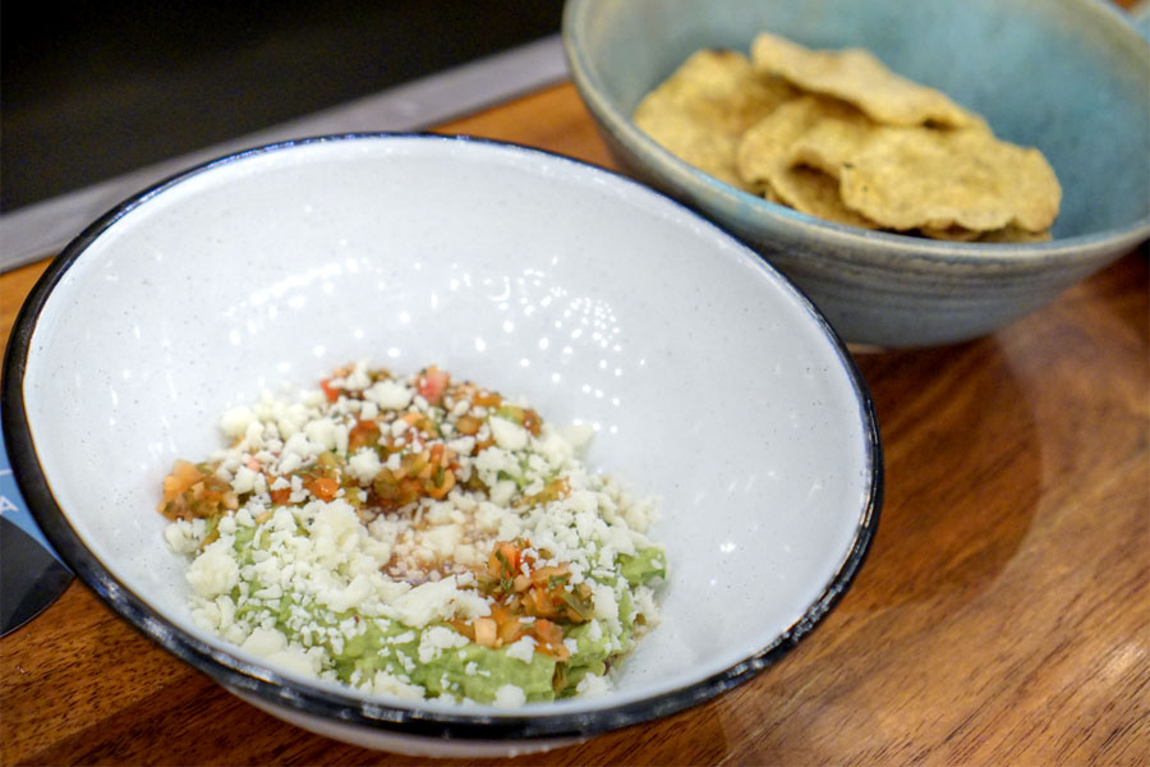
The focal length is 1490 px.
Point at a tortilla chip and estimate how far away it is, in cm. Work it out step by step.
Location: (859, 83)
Edge pixels: (751, 47), (984, 124)
Apparent span = √((984 − 751)² + (124 − 47)²) = 245 px
Physical span ≈ 6.5 cm
Depth = focal length × physical span / apparent span = 1490 × 6.5 / 245 = 39.5 cm
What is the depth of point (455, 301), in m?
0.367
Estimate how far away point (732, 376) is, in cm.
33.8
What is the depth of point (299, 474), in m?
0.321
